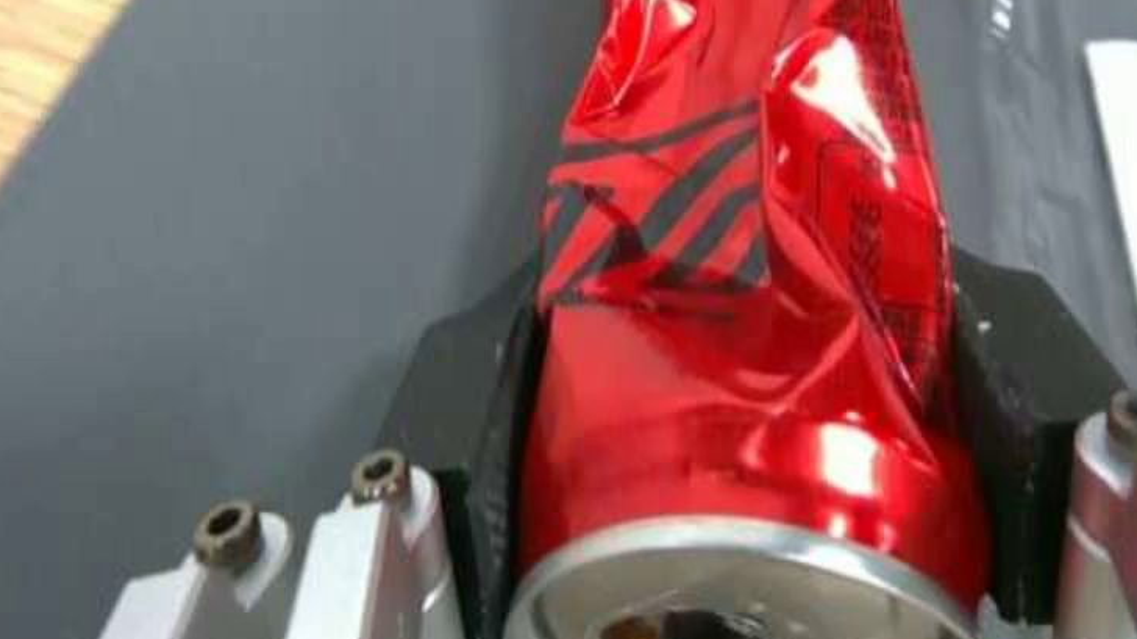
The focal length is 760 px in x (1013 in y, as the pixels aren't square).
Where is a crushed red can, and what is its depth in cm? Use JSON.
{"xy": [755, 524], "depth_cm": 7.9}
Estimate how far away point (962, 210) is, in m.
0.172
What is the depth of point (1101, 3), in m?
0.226
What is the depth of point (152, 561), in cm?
11.5
